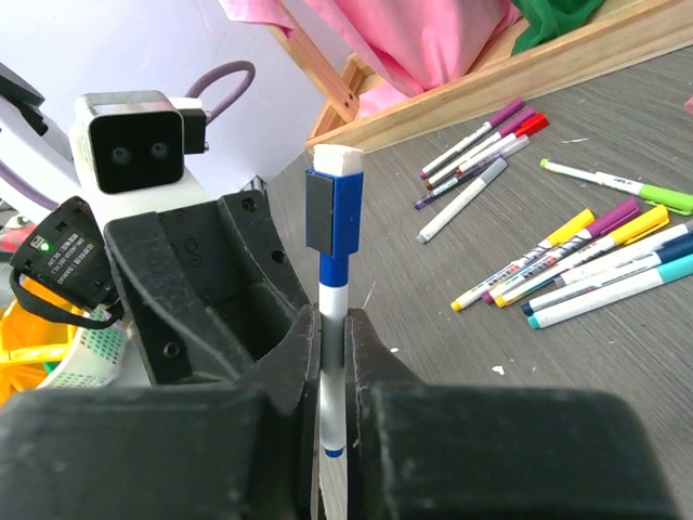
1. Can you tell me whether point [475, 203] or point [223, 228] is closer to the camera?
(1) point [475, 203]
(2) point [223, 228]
(2)
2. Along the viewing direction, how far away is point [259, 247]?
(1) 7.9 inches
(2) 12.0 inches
(1)
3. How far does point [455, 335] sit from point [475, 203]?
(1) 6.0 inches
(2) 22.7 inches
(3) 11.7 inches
(1)
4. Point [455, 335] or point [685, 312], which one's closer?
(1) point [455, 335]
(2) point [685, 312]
(2)
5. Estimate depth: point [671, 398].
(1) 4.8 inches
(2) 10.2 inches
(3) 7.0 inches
(2)
